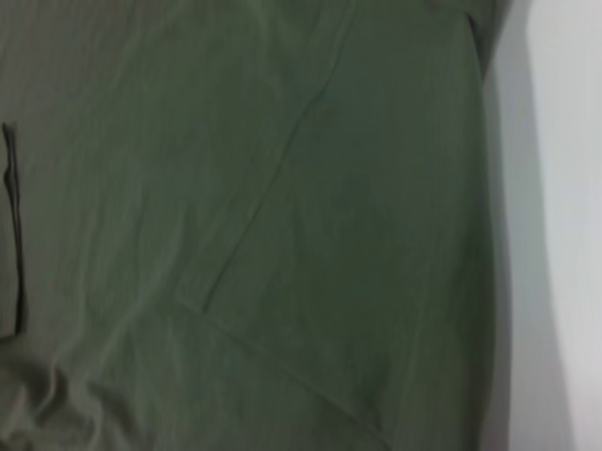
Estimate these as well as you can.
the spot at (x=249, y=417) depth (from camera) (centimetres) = 25.9
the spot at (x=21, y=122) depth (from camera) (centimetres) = 47.7
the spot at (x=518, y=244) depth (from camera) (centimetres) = 21.4
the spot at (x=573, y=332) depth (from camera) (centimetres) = 19.6
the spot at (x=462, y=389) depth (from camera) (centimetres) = 21.1
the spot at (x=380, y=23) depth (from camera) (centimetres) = 27.3
